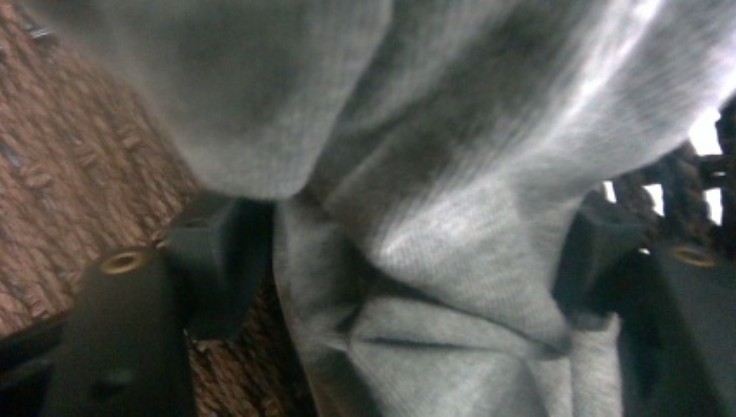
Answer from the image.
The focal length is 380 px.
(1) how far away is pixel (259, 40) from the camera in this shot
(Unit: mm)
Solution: Maybe 66 mm.
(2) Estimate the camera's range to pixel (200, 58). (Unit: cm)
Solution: Maybe 6.9 cm.
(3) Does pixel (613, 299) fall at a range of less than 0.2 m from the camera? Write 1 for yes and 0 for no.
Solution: 1
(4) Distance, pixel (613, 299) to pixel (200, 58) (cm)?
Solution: About 9.2 cm.
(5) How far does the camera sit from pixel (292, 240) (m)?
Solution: About 0.082 m from the camera.
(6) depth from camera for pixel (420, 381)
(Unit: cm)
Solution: Approximately 8.2 cm.
